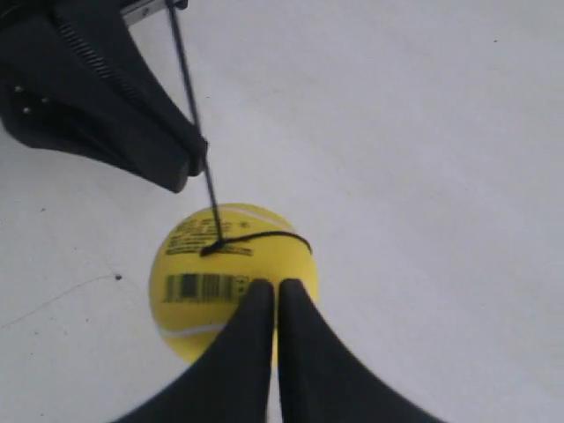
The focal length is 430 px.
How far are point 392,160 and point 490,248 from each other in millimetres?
82

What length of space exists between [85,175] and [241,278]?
0.224 m

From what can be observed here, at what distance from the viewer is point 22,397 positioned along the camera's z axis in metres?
0.215

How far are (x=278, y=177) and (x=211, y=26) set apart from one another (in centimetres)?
19.3

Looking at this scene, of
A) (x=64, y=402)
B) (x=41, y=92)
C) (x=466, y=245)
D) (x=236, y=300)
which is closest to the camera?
(x=236, y=300)

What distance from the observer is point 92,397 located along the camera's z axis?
0.700 feet

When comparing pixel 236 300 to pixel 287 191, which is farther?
pixel 287 191

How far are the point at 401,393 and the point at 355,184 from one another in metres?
0.126

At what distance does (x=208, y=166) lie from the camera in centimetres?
29.8

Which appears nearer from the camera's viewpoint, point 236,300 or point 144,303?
point 236,300

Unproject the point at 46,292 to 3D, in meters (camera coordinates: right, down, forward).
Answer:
(-0.133, 0.055, 0.248)

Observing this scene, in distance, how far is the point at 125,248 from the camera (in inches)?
10.34

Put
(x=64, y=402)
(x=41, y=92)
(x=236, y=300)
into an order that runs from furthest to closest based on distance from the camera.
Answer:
(x=64, y=402), (x=41, y=92), (x=236, y=300)

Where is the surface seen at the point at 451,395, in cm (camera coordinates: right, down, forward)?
(8.0, 9.4, 20.5)

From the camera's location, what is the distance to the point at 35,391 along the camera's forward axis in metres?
0.216

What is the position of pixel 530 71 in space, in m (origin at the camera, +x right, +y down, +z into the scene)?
(0.196, -0.096, 0.344)

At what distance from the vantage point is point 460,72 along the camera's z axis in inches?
13.66

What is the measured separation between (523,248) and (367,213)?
0.289 ft

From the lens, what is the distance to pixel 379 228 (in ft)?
0.859

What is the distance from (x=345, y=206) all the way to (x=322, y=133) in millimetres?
66

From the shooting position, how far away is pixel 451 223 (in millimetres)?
262

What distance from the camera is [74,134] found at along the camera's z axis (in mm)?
189

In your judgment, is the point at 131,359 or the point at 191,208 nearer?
the point at 131,359
